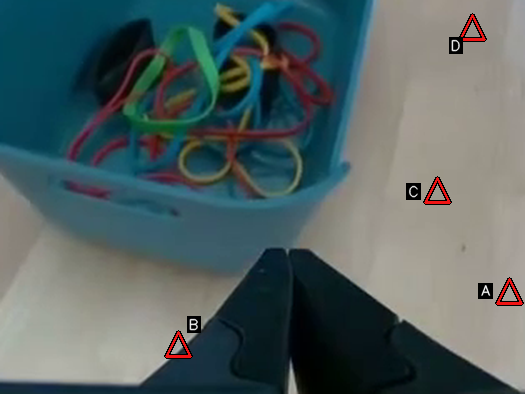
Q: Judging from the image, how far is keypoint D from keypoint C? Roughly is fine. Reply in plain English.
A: Looks like 12 centimeters.
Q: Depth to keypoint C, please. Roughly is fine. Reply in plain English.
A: Approximately 26 centimeters.
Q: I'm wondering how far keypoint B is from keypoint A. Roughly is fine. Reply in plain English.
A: Straight line: 14 centimeters.
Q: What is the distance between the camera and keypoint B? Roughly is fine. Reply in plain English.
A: Keypoint B sits about 21 centimeters away.
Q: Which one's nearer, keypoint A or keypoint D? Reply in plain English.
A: That would be keypoint A.
